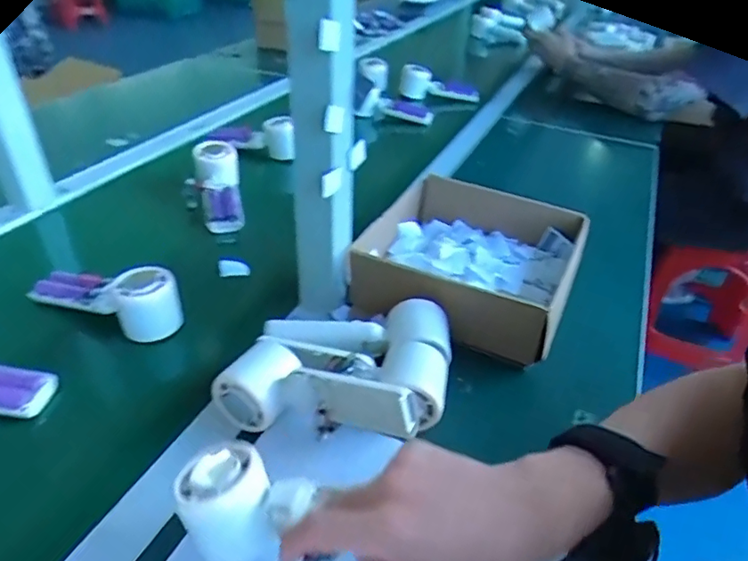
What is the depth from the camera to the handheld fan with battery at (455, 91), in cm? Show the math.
Opposite edges: (399, 87), (478, 91)
Physical size parallel to the image plane ≈ 18.4 cm
Apparent size = √((478 − 399)² + (91 − 87)²) = 79 px
Focal length ≈ 550 px
Depth = focal length × physical size ÷ apparent size = 550 × 18.4 ÷ 79 = 128.1 cm
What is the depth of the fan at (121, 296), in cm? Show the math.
Opposite edges: (27, 296), (177, 286)
Physical size parallel to the image plane ≈ 15.3 cm
Apparent size = √((177 − 27)² + (296 − 286)²) = 150 px
Depth = focal length × physical size ÷ apparent size = 550 × 15.3 ÷ 150 = 56.1 cm
